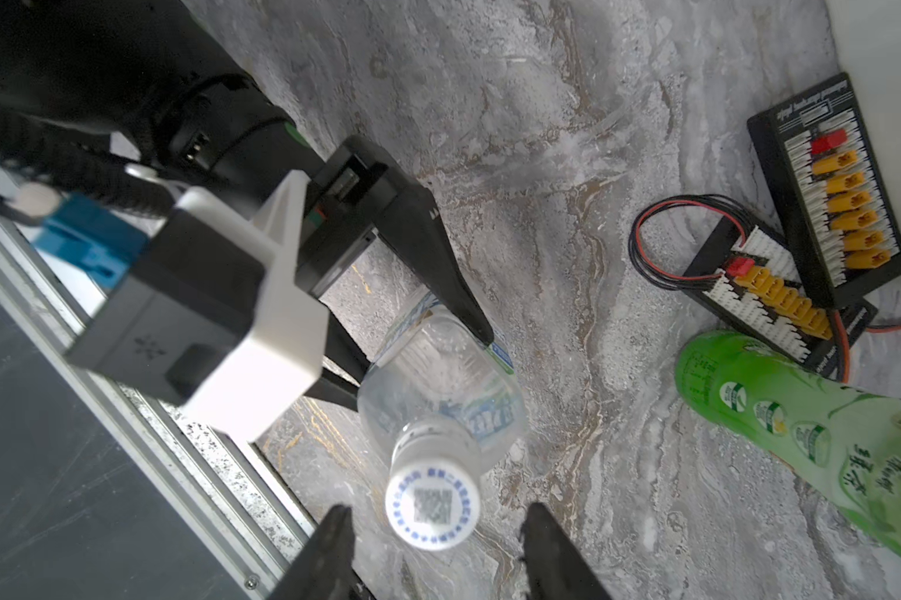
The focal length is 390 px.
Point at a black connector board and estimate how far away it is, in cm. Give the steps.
Pixel: (809, 136)
Endpoints: (795, 95), (864, 294)
Span in the image = sqrt((864 - 795)^2 + (294 - 95)^2) = 211 px
Actual span ≈ 14.2 cm
Distance = focal length * actual span / span in the image = 390 * 14.2 / 211 = 26.2 cm
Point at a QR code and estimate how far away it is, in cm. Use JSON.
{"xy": [432, 500], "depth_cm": 10.9}
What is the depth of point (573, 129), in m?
0.292
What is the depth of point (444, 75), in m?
0.283
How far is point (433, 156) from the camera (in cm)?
29.2
